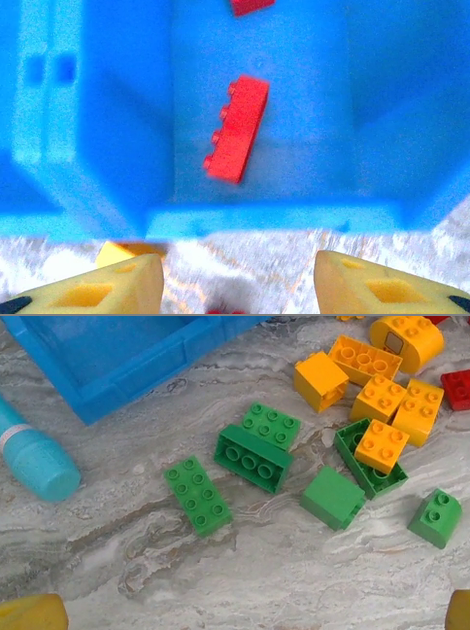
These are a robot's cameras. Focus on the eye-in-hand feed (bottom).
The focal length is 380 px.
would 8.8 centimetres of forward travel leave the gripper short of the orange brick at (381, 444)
Yes

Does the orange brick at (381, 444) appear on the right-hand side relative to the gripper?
Yes

